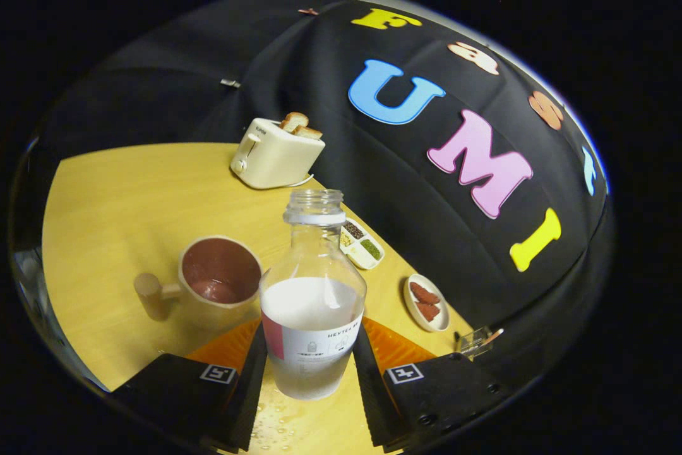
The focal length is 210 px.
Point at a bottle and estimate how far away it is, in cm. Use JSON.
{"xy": [313, 283], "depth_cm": 9.4}
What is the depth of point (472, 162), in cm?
50.1
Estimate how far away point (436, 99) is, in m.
0.466
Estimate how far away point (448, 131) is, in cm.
50.1
